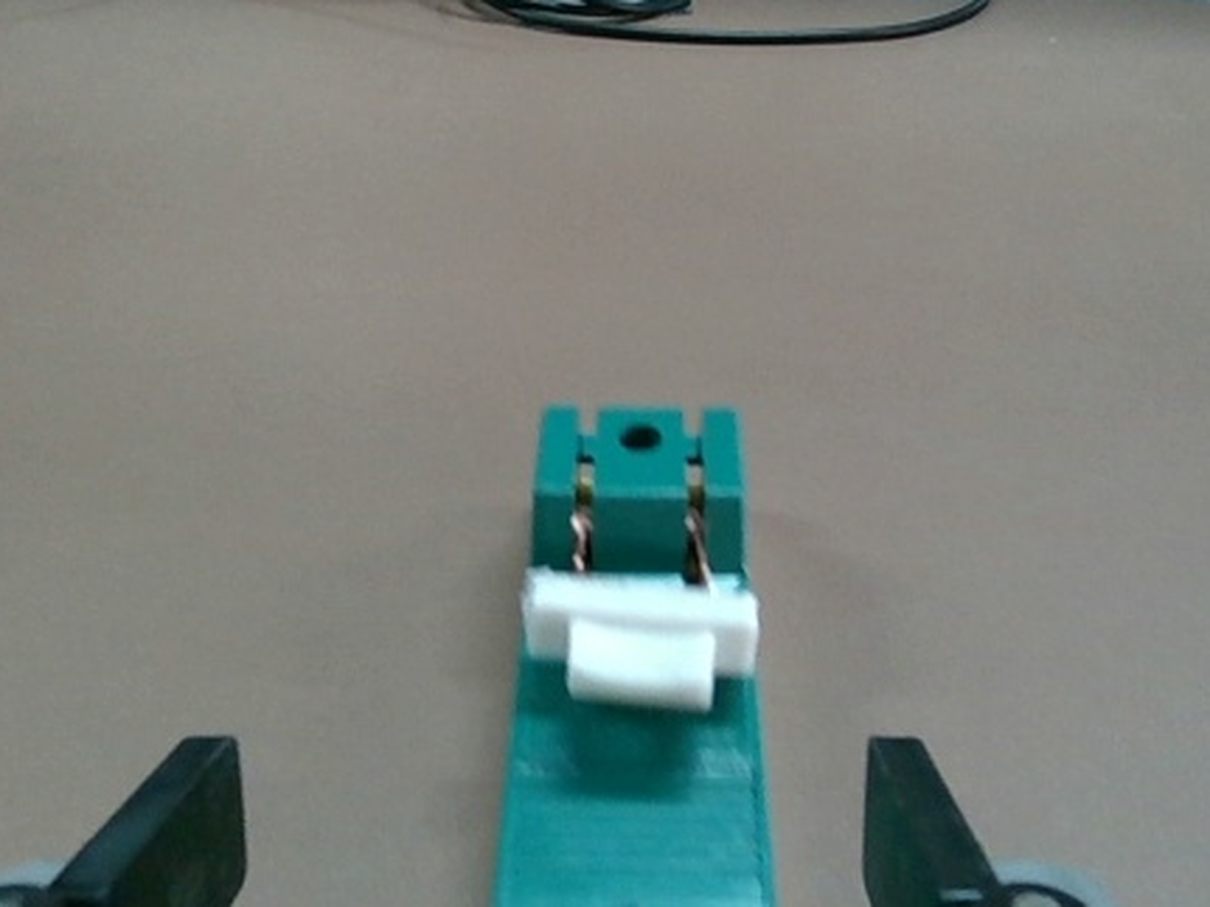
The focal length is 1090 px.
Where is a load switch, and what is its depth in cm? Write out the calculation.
Location: (638, 765)
Endpoints: (512, 713), (762, 713)
Apparent span = 762 - 512 = 250 px
True span: about 4.3 cm
Depth = focal length * true span / apparent span = 1090 * 4.3 / 250 = 18.7 cm
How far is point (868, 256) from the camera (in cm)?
36.8
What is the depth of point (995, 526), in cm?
26.7
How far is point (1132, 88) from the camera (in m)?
0.488
